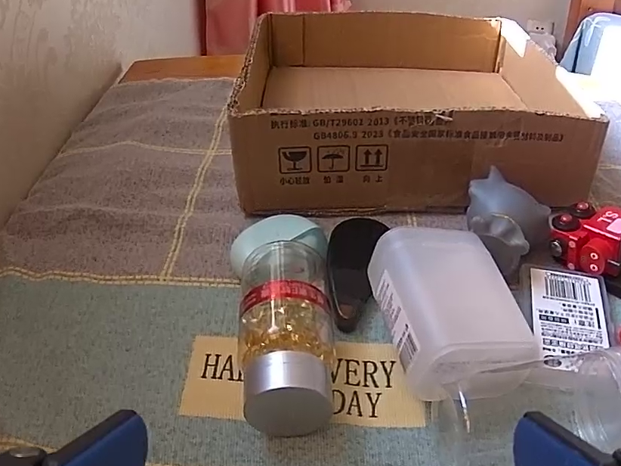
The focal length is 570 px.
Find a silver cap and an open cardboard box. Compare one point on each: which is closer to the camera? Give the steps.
Silver cap: at (288, 392), depth ≈ 23.5 cm
Open cardboard box: at (413, 152), depth ≈ 35.2 cm
Comparison: 23.5 < 35.2
Closer: silver cap
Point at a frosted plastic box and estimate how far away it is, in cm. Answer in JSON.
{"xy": [452, 304], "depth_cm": 26.1}
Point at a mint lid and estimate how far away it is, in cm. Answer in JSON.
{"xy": [280, 232], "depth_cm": 33.6}
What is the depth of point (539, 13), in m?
1.465
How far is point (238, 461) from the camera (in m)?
0.249
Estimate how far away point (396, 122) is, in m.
0.337
